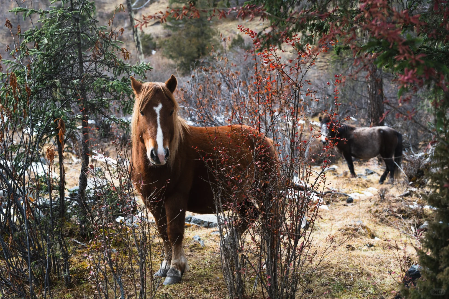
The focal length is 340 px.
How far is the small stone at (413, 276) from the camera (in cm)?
321.1
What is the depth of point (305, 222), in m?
5.61
